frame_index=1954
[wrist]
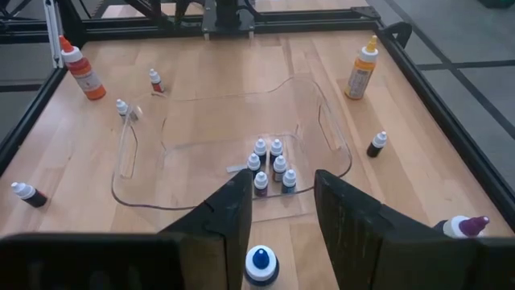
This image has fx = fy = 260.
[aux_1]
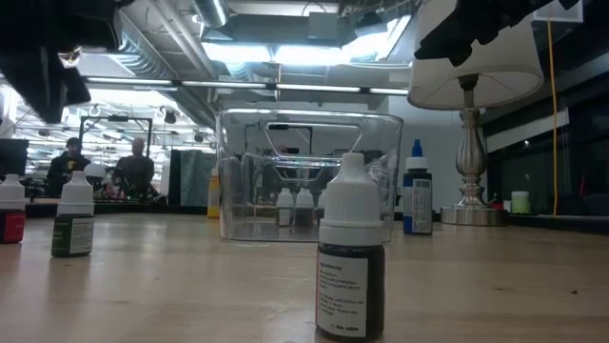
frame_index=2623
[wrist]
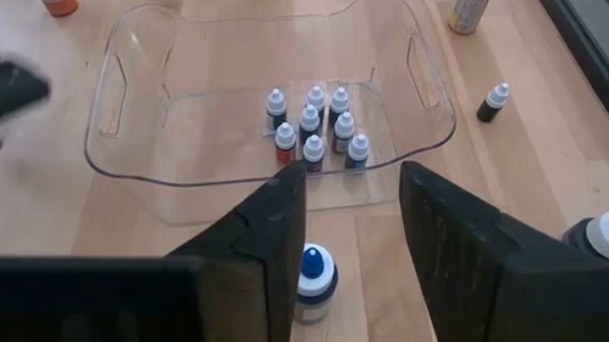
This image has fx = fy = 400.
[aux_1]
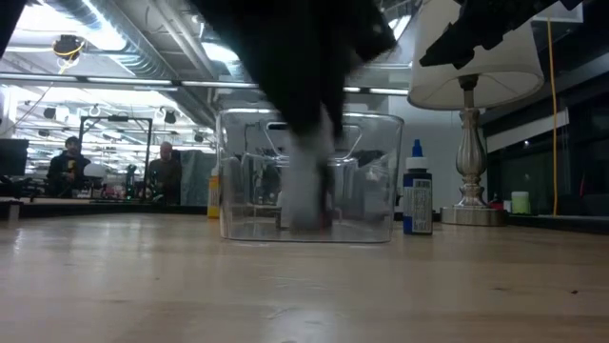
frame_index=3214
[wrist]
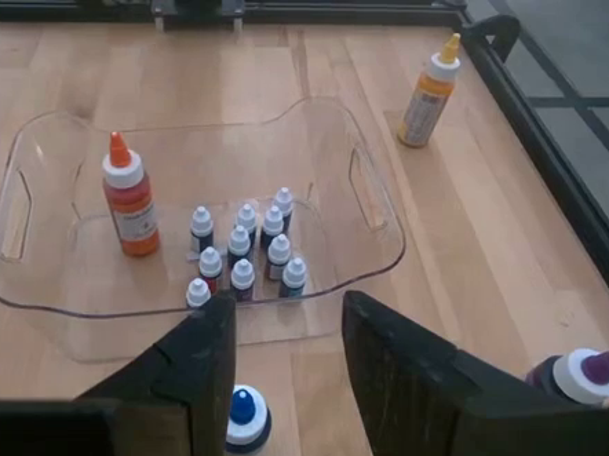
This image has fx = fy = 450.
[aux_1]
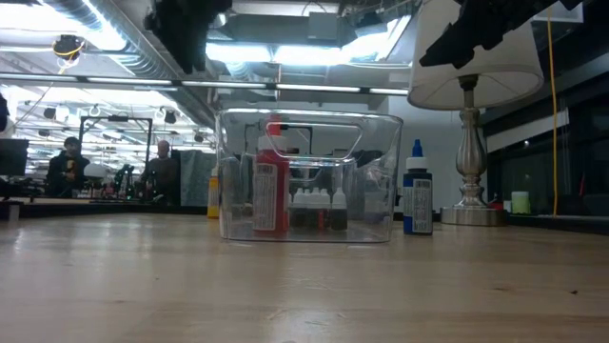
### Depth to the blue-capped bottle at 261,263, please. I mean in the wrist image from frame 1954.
9.0 inches

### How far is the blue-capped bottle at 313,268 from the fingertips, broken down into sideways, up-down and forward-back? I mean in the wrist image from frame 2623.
Left: 0.4 inches, then down: 4.1 inches, then forward: 3.6 inches

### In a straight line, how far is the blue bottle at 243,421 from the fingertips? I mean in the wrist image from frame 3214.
5.6 inches

